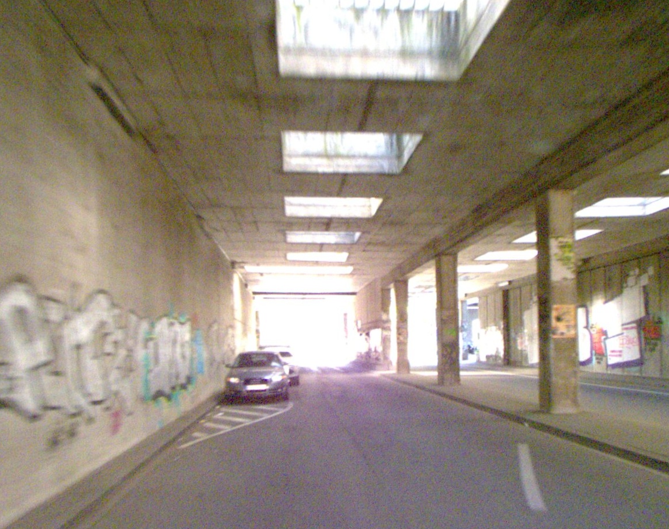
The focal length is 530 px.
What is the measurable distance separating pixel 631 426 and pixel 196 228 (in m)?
10.8

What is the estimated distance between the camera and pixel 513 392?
1569cm

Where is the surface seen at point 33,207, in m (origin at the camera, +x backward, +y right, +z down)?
(-5.13, -2.89, -0.53)

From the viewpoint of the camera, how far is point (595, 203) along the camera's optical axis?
13.2 meters

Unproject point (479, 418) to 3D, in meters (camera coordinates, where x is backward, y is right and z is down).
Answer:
(-10.51, 2.94, 3.15)

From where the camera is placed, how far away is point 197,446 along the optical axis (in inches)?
337

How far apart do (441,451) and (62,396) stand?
513 cm

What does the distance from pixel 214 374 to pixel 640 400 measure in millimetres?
11998

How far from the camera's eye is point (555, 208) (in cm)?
989

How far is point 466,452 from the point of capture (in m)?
7.44

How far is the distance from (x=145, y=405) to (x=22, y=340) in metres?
3.94

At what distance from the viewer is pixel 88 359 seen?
6.18 meters

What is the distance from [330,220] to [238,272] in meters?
9.78

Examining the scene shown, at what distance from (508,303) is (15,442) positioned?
30941 mm

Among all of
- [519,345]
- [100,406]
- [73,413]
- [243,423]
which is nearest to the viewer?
[73,413]

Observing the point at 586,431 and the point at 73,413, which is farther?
the point at 586,431

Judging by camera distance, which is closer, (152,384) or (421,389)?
(152,384)

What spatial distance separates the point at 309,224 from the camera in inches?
579

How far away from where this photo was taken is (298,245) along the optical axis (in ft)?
59.7

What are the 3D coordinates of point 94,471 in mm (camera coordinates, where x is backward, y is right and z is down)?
(-6026, -2924, 2487)

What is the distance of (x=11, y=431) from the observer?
14.2 feet

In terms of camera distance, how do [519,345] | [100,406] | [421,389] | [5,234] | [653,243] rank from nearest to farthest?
1. [5,234]
2. [100,406]
3. [421,389]
4. [653,243]
5. [519,345]

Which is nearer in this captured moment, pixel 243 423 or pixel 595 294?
pixel 243 423
